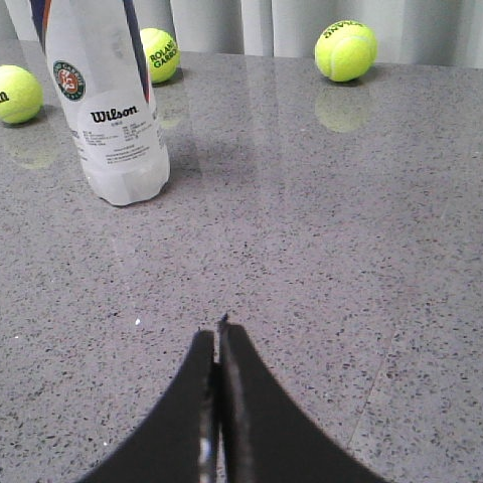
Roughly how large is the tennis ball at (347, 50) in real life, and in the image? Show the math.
Physical size ≈ 6.8 cm
Opposite edges: (315, 50), (376, 50)
Size in the image = 376 - 315 = 61 px
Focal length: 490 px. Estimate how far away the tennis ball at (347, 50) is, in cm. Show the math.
Distance from the camera = focal length × physical size / size in the image = 490 × 6.8 / 61 = 54.6 cm
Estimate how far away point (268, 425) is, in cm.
7.4
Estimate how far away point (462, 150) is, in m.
0.44
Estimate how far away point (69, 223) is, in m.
0.42
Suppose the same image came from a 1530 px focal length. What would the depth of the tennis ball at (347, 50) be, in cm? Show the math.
Distance from the camera = focal length × physical size / size in the image = 1530 × 6.8 / 61 = 170.6 cm
